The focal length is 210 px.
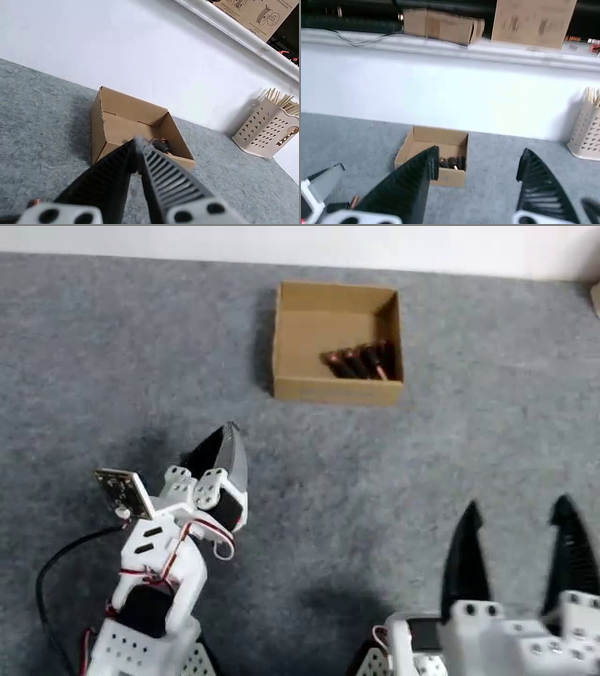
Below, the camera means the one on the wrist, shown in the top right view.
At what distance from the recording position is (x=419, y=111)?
2.128ft

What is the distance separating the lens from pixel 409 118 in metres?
0.663

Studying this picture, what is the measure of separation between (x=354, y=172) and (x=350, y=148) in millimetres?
89

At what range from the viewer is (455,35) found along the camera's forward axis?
1.646ft

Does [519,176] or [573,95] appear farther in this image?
[573,95]

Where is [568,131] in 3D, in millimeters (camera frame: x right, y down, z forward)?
(339, 57, 637)

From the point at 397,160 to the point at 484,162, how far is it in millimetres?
214

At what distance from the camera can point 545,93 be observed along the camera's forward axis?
1.924 feet

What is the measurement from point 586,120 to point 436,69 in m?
0.419

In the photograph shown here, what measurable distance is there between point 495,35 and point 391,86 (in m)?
0.323

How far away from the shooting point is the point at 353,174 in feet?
1.568

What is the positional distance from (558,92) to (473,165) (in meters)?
0.306

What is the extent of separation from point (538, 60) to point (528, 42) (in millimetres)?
59

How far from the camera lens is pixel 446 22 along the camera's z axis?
497 mm

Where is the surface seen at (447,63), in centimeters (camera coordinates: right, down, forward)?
(-2.2, -13.1, 56.8)

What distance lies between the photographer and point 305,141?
56.1 centimetres

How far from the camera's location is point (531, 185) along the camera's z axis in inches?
3.70

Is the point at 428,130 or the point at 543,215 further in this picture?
the point at 428,130

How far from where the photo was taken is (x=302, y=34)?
1.789ft

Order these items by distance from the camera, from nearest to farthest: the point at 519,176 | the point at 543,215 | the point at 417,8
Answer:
the point at 543,215 < the point at 519,176 < the point at 417,8

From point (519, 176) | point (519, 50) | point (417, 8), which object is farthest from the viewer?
point (417, 8)

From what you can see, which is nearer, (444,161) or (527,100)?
(444,161)

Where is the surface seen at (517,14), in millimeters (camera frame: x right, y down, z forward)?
(153, -242, 524)
